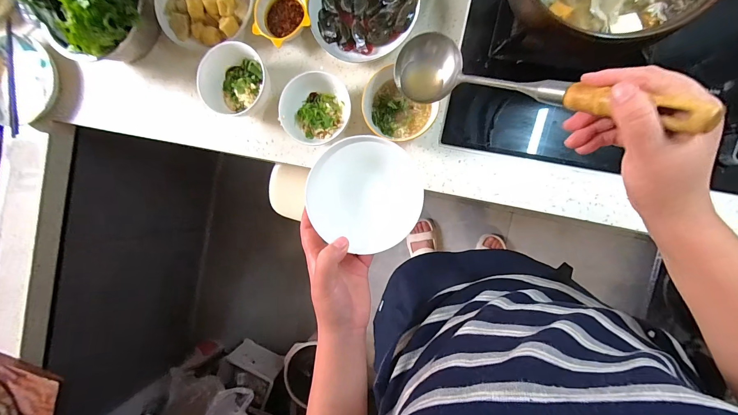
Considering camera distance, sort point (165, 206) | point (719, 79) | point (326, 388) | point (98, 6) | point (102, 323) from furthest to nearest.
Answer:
point (165, 206)
point (102, 323)
point (719, 79)
point (98, 6)
point (326, 388)

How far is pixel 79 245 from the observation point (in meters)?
0.862

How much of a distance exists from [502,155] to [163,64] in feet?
2.319

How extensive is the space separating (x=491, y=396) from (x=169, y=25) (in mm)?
789

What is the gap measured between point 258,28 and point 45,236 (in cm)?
69.3

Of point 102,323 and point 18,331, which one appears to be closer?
point 18,331

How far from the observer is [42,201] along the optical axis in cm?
71.3

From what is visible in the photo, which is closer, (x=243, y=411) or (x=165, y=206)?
(x=243, y=411)

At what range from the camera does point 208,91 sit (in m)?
0.584

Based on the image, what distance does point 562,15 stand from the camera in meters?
0.406

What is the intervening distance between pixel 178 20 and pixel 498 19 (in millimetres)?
587

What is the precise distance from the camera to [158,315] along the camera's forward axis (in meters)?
1.269

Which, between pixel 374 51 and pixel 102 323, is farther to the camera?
pixel 102 323

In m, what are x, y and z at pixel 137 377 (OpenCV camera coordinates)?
(-0.870, 0.637, 1.180)

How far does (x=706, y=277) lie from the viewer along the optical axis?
0.255 meters

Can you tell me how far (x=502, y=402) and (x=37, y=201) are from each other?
3.211 feet

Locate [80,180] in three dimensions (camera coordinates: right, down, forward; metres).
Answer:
(-0.749, -0.070, 0.818)

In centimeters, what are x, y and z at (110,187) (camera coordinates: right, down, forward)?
(-77.5, -5.8, 94.3)

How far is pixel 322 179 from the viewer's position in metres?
0.362

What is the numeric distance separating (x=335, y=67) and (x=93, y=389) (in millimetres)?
1253

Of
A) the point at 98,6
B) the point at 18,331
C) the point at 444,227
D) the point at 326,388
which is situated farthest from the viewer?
the point at 444,227

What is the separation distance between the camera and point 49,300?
776 mm

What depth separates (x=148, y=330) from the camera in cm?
122.7
